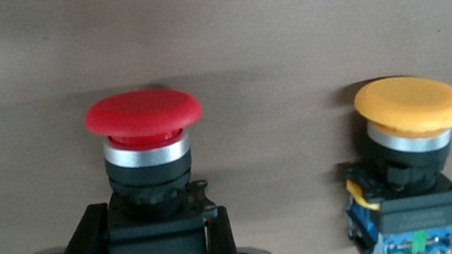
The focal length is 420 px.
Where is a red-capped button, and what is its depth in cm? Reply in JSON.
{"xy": [142, 118], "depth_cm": 13.2}
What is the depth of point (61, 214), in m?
0.179
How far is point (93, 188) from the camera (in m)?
0.177
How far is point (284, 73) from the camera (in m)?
0.170
